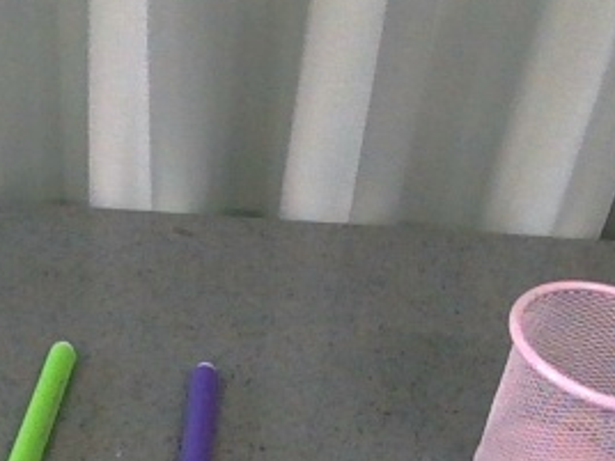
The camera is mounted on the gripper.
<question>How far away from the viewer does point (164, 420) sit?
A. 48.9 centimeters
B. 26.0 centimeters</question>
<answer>A</answer>
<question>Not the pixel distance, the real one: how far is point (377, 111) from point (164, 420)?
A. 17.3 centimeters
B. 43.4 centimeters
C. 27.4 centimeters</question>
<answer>C</answer>
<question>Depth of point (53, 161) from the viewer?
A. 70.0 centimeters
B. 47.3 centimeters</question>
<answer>A</answer>
